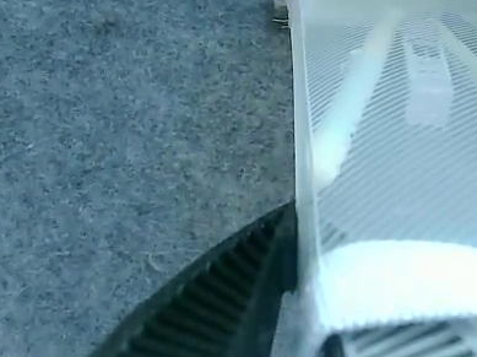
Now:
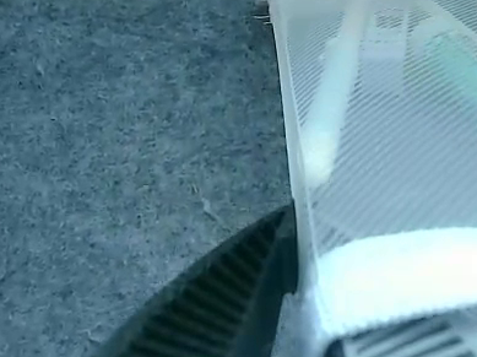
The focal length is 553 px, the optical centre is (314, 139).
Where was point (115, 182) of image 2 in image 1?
[233, 128]
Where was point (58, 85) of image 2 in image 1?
[217, 14]
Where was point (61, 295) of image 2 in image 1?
[138, 210]
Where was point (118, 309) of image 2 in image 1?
[185, 247]
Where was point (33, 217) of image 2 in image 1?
[142, 126]
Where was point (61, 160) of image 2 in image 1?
[191, 85]
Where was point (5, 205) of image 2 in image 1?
[120, 102]
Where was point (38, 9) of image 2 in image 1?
out of view
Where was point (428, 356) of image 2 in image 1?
on the gripper
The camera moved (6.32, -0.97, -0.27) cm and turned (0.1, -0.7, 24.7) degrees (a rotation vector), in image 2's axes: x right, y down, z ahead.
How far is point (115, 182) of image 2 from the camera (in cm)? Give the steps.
In image 1: (233, 128)
Lens distortion: small
Corrected for the turn = (233, 128) rotated by (-0.1, 0.7, -24.7) degrees = (243, 162)
Disparity in x = 243 − 115 = 128 px
Pixels from centre = 243 − 314 = -71 px
Depth = (focal length × move right − pixels from centre × move ahead) ÷ disparity = (553 × 6.32 − (-71) × (-0.27)) ÷ 128 = (3494.96 − 19.17) ÷ 128 = 3475.79 ÷ 128 = 27.2 cm
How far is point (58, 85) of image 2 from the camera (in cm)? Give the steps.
In image 1: (217, 14)
Lens distortion: small
Corrected for the turn = (217, 14) rotated by (-0.1, 0.7, -24.7) degrees = (181, 66)
Disparity in x = 181 − 58 = 123 px
Pixels from centre = 181 − 314 = -133 px
Depth = (focal length × move right − pixels from centre × move ahead) ÷ disparity = (553 × 6.32 − (-133) × (-0.27)) ÷ 123 = (3494.96 − 35.91) ÷ 123 = 3459.05 ÷ 123 = 28.1 cm
